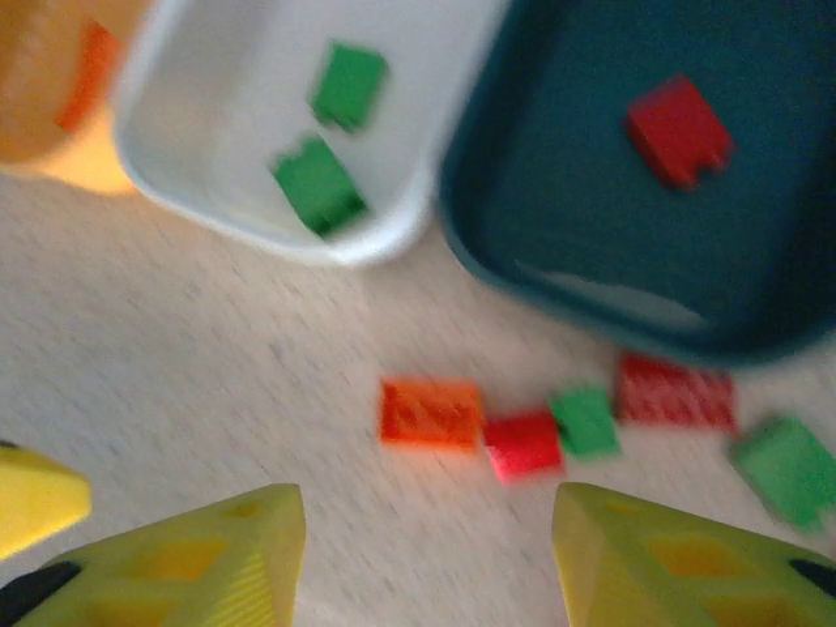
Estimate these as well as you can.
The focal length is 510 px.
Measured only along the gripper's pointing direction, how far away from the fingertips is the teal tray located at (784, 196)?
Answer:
Around 17.3 centimeters.
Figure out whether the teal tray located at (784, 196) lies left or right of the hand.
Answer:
Right.
